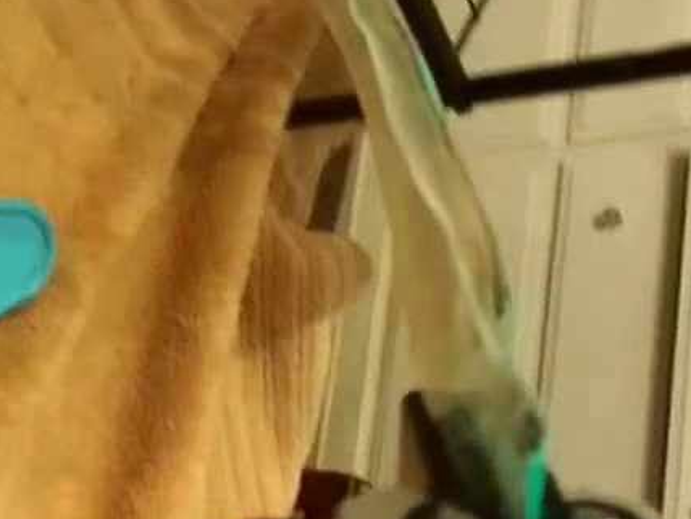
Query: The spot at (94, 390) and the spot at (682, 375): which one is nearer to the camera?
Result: spot at (94, 390)
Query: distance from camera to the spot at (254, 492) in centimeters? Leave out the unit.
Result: 63.2
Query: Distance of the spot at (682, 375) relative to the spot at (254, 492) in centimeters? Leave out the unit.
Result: 115.6
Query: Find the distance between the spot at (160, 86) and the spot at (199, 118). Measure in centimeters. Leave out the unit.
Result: 2.6
